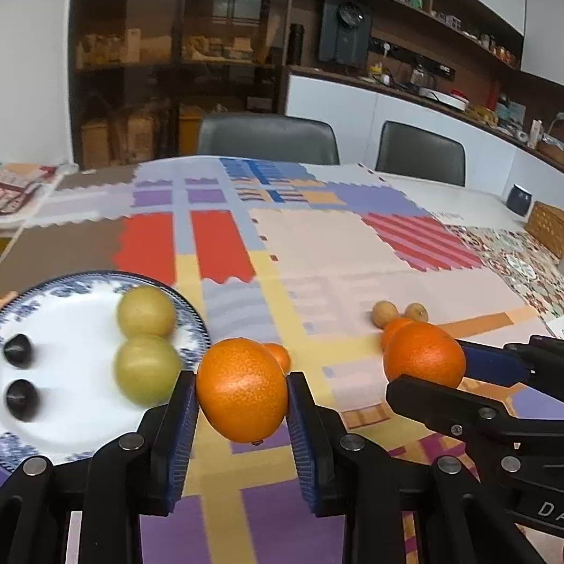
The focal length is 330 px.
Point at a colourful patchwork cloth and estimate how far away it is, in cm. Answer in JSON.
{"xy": [299, 255], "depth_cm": 39.7}
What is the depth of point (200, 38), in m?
1.10
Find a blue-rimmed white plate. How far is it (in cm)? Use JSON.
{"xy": [69, 437], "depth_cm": 18.9}
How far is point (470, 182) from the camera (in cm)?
142.1
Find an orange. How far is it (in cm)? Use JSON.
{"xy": [242, 389], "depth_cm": 10.7}
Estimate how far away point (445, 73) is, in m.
1.34
